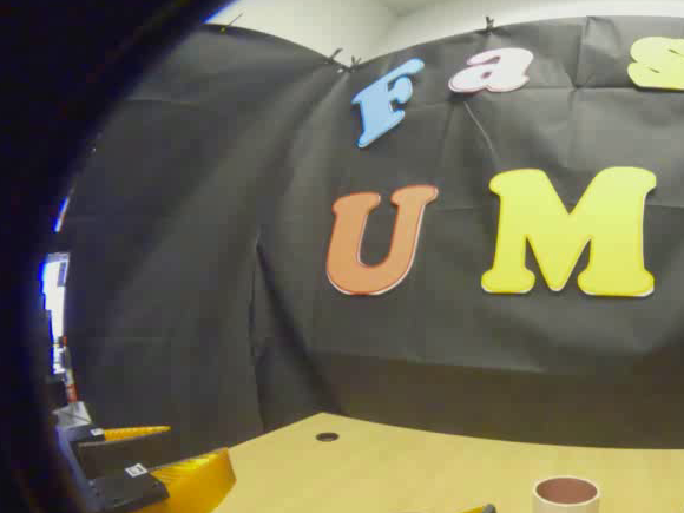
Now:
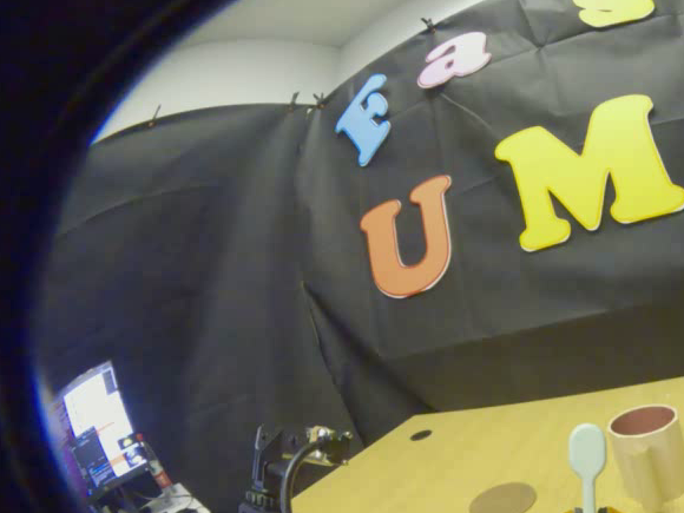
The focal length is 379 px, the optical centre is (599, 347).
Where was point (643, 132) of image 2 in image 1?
[636, 209]
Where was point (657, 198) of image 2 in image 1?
[625, 279]
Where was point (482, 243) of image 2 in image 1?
[445, 268]
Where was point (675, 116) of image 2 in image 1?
[671, 202]
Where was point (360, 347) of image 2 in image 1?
[290, 330]
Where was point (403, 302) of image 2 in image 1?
[347, 298]
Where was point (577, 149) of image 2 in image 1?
[568, 206]
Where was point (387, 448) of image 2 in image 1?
[290, 440]
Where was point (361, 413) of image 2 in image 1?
[269, 394]
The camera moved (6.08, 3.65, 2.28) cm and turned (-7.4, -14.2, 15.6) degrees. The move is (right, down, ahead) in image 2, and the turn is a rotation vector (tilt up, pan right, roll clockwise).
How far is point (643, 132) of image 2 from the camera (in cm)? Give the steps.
In image 1: (636, 209)
Lens distortion: too large to triangulate
Estimated depth: about 64.9 cm
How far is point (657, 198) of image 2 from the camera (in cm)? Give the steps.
In image 1: (625, 279)
Lens distortion: too large to triangulate
Estimated depth: about 67.7 cm
